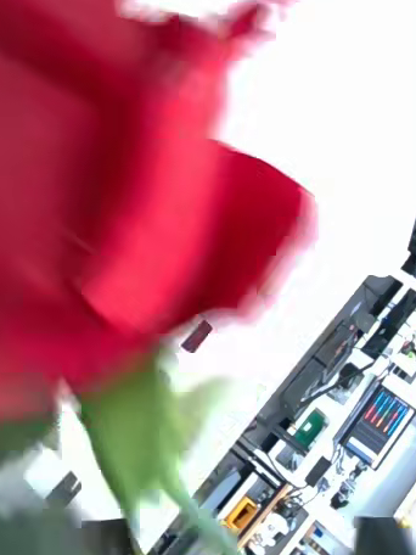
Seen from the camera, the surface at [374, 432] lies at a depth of 219.0 cm.
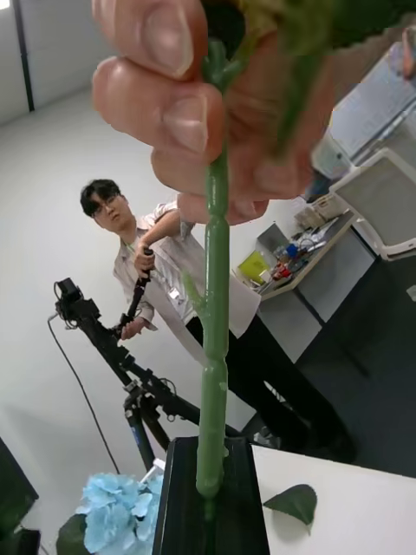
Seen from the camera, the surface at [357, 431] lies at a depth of 164.3 cm.
